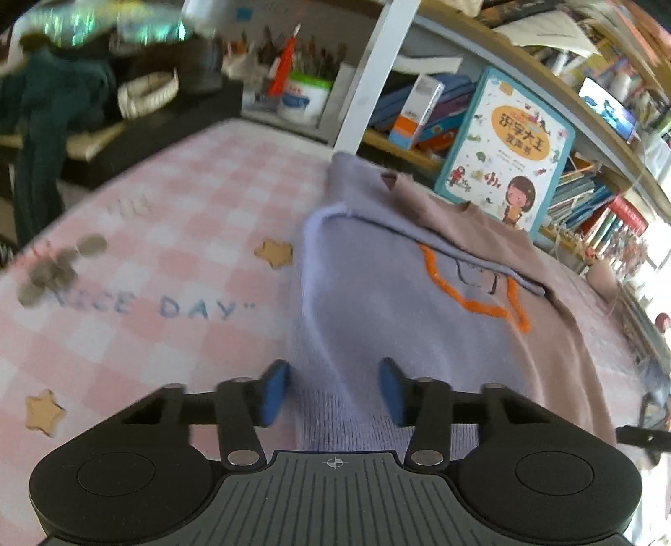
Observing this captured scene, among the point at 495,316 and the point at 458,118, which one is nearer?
the point at 495,316

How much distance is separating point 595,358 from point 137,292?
0.542m

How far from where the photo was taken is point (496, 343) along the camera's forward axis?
244 mm

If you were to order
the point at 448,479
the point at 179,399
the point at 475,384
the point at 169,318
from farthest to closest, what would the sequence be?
the point at 475,384 > the point at 169,318 > the point at 179,399 > the point at 448,479

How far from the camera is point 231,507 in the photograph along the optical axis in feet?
0.144

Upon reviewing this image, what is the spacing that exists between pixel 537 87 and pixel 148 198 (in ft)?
2.430

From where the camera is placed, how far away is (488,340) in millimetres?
244

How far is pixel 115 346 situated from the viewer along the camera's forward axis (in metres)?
0.142

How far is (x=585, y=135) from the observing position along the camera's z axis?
51.8cm

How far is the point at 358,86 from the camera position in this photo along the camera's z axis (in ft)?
1.442

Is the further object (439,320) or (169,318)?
(439,320)

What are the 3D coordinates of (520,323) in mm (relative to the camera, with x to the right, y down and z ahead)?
(198, 36, 295)

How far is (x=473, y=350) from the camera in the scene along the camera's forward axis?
0.228m

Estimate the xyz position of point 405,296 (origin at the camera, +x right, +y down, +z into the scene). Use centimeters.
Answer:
(5.6, 0.5, 25.0)

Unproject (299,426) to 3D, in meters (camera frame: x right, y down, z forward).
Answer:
(-0.017, 0.064, 0.138)

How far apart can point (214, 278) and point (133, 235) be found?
0.080m

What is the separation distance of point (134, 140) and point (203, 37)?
0.690ft

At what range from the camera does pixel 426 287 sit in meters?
0.270

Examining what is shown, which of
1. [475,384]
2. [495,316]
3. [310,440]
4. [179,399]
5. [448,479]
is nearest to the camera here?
[448,479]

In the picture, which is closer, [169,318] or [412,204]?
[169,318]

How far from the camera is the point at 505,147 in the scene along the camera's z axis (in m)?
0.489

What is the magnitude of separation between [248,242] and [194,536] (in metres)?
0.231

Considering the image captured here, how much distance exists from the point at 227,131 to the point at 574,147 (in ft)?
2.718
